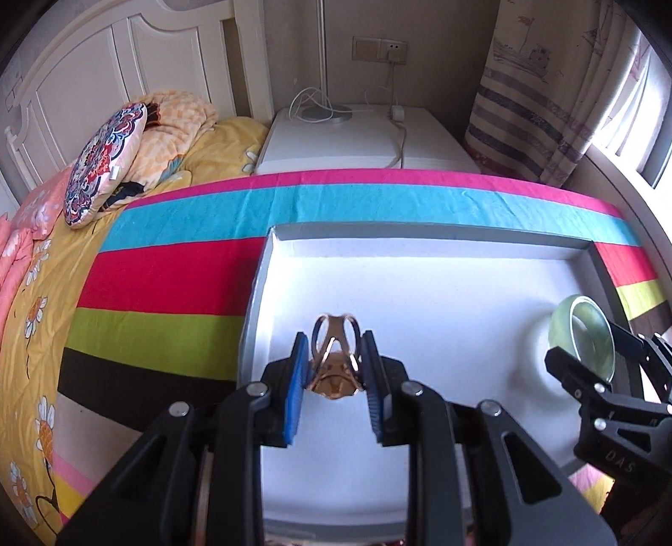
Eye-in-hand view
> What's the depth of the surface at <455, 185> in this frame?
The depth of the surface at <455, 185> is 24 centimeters.
> What's the depth of the surface at <136, 243> in this frame?
The depth of the surface at <136, 243> is 20 centimeters.
> What's the depth of the surface at <545, 213> in this frame?
The depth of the surface at <545, 213> is 22 centimeters.
> What's the depth of the surface at <202, 108> in this frame?
The depth of the surface at <202, 108> is 62 centimeters.
> What's the depth of the surface at <419, 341> in this frame?
The depth of the surface at <419, 341> is 15 centimeters.
> What's the depth of the surface at <187, 375> in this frame?
The depth of the surface at <187, 375> is 14 centimeters.
> Next, the distance between the surface at <419, 341> and the surface at <136, 243>.
The Euclidean distance from the surface at <419, 341> to the surface at <136, 243> measures 26 centimeters.
